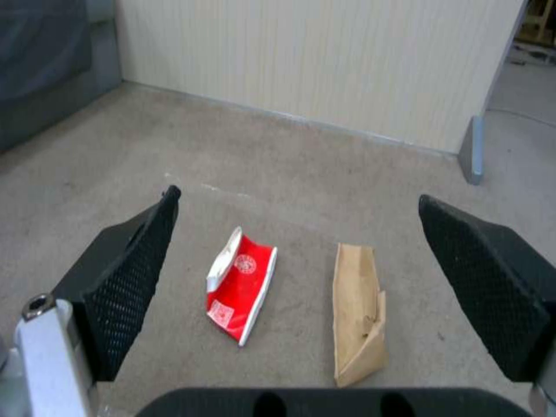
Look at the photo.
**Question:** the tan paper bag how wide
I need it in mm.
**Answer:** 76 mm

